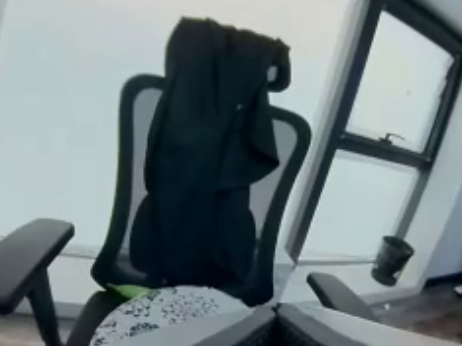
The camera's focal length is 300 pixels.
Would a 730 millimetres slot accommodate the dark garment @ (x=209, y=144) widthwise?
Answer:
Yes.
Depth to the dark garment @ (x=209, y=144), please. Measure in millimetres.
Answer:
728
